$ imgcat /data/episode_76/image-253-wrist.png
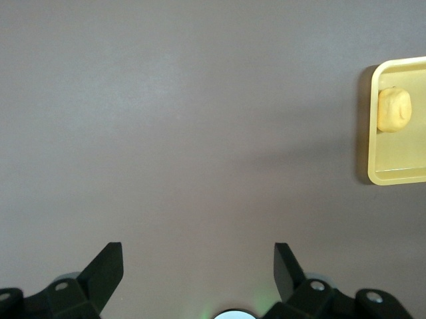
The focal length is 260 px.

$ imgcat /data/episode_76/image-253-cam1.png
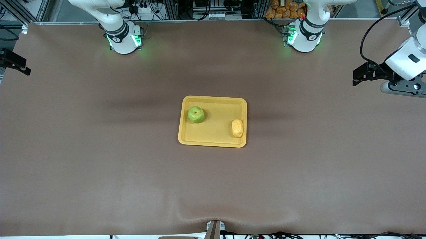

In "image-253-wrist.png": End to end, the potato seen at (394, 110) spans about 9 centimetres.
